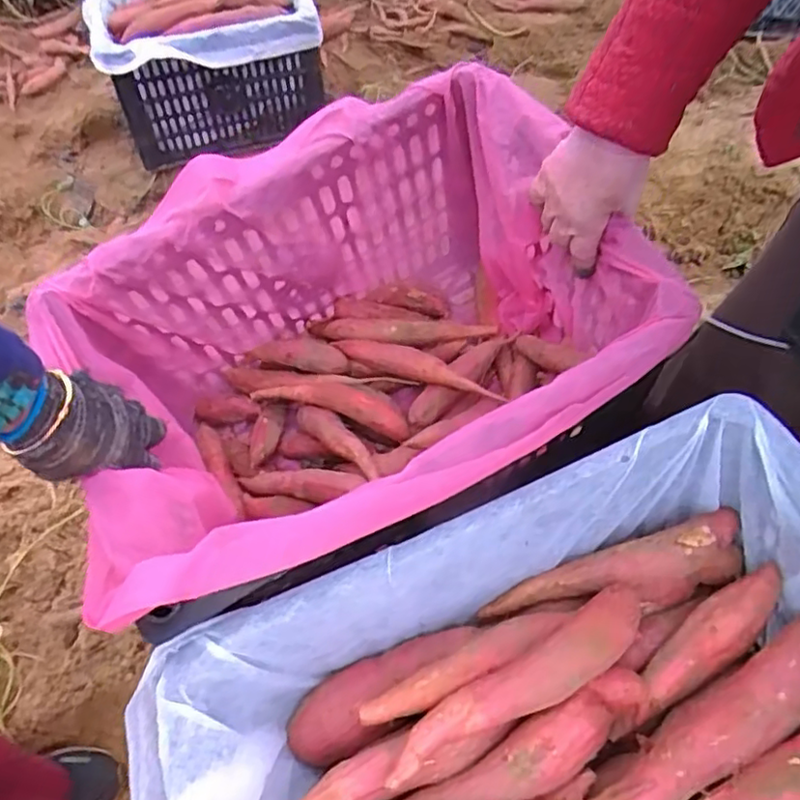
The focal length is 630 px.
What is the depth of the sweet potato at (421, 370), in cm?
71.5
